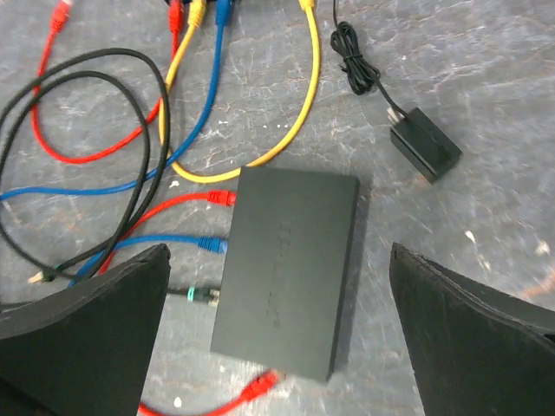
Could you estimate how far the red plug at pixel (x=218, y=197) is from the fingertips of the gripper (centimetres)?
That's about 19.6cm.
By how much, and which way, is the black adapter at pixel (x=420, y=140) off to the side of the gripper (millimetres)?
Roughly 101mm right for the black adapter at pixel (x=420, y=140).
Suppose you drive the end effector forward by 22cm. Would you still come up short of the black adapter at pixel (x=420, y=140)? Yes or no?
No.
